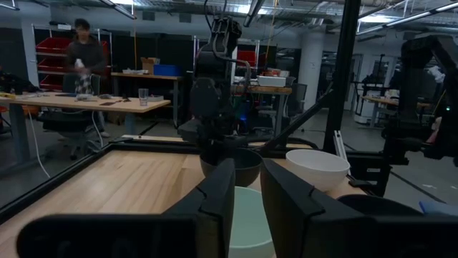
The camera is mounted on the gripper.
Query: How would you describe where the mint green bowl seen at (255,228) is, relative to the fingers, on all three gripper axes? Tell me briefly.
Result: 2.9 centimeters right, 22.2 centimeters down and 20.3 centimeters forward, gripper frame.
